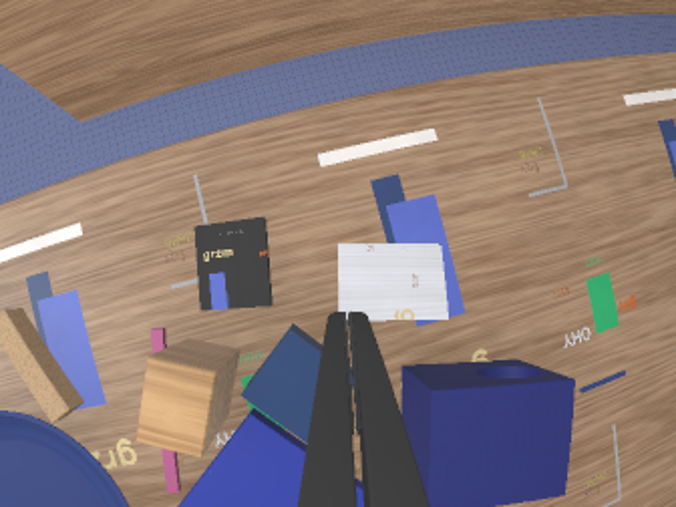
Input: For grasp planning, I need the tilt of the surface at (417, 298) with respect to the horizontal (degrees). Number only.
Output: 20
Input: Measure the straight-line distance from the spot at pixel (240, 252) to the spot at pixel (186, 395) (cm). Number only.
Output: 11.1
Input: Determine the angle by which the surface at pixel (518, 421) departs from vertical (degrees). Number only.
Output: 90
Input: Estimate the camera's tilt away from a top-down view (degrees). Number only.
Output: 5
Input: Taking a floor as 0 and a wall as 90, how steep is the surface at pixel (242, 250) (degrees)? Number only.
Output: 17
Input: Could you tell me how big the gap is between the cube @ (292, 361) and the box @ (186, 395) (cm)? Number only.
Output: 1.0
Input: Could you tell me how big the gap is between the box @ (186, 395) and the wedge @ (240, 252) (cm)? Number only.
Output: 1.9
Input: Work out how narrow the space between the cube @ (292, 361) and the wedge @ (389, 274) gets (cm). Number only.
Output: 2.0
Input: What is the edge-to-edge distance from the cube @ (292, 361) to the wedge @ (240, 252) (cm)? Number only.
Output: 1.8
